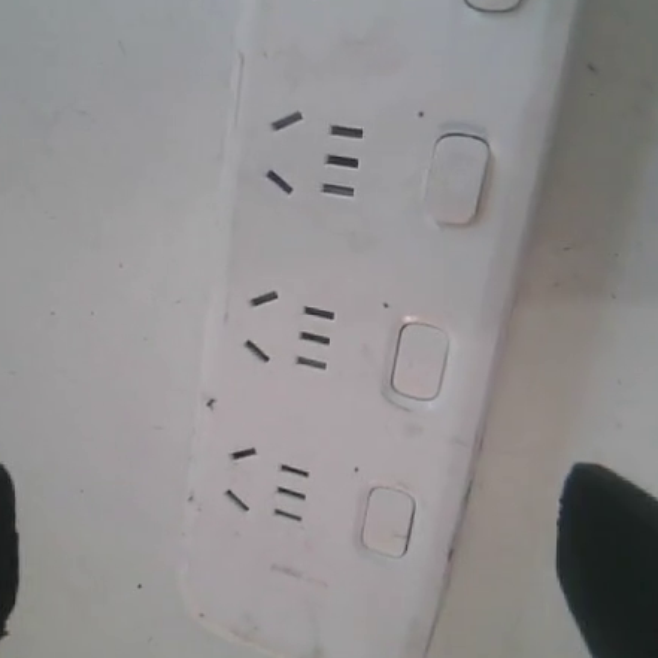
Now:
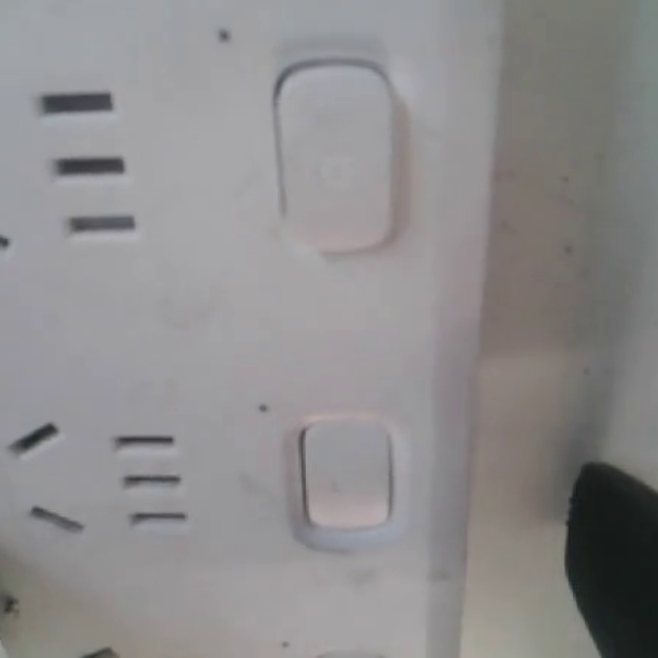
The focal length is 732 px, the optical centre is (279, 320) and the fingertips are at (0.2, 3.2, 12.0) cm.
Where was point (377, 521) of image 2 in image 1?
[430, 395]
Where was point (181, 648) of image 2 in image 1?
[295, 458]
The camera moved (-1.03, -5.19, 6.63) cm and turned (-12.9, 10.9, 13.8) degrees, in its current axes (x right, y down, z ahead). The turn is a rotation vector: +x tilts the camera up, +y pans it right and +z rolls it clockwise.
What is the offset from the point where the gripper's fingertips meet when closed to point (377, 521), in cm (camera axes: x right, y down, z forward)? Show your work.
Match in image 1: (430, 395)
Lens distortion: small
Corrected for the turn = (430, 395) rotated by (12.9, -10.9, -13.8) degrees = (283, 210)
Shift in y = 210 - 521 = -311 px
Pixels from centre = 210 - 320 = -110 px
Depth = (focal length × move down - pixels from centre × move ahead) / shift = (732 × (-5.19) - (-110) × 6.63) / (-311) = (-3799.08 - (-729.3)) / (-311) = -3069.78 / (-311) = 9.9 cm
Right of the camera = (x - centre x) × depth / focal length = (377 - 279) × 9.9 / 732 = 1.3 cm
Down from the camera = (y - centre y) × depth / focal length = (521 - 320) × 9.9 / 732 = 2.7 cm
From the fingertips = (right, down, depth) - fingertips = (1.3, 2.7, 9.9) - (0.2, 3.2, 12.0) = (1.1, -0.5, -2.1) cm
Would closing now pinch that exact spot? maybe
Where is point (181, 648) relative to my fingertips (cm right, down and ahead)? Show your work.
Match in image 1: (295, 458)
Lens distortion: small
Corrected for the turn = (295, 458) rotated by (12.9, -10.9, -13.8) degrees = (169, 302)
Shift in y = 302 - 648 = -346 px
Pixels from centre = 302 - 320 = -18 px
Depth = (focal length × move down - pixels from centre × move ahead) / shift = (732 × (-5.19) - (-18) × 6.63) / (-346) = (-3799.08 - (-119.34)) / (-346) = -3679.74 / (-346) = 10.6 cm
Right of the camera = (x - centre x) × depth / focal length = (181 - 279) × 10.6 / 732 = -1.4 cm
Down from the camera = (y - centre y) × depth / focal length = (648 - 320) × 10.6 / 732 = 4.7 cm
From the fingertips = (right, down, depth) - fingertips = (-1.4, 4.7, 10.6) - (0.2, 3.2, 12.0) = (-1.6, 1.5, -1.4) cm
Would closing now pinch that exact spot? yes
